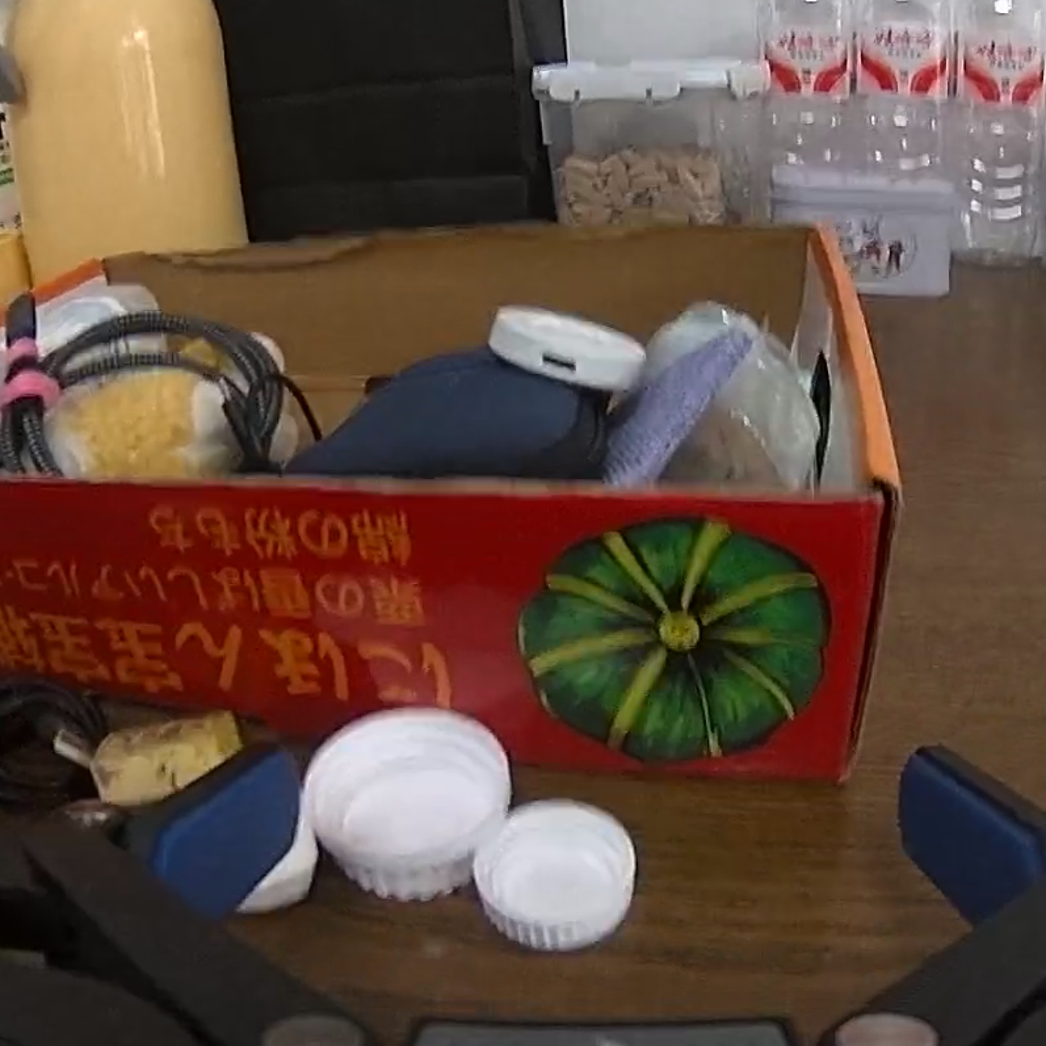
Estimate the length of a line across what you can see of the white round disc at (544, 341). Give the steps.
Actual size ≈ 4.0 cm
Endpoints: (491, 325), (640, 370)
Size in the image = √((640 − 491)² + (370 − 325)²) = 156 px
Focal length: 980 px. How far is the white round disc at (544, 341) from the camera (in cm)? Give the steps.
Depth = focal length × actual size ÷ size in the image = 980 × 4.0 ÷ 156 = 25.1 cm
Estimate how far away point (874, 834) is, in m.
0.190
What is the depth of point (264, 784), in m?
0.120
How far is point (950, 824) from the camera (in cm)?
12.1
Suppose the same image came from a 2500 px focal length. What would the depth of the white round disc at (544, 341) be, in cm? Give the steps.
Depth = focal length × actual size ÷ size in the image = 2500 × 4.0 ÷ 156 = 64.1 cm
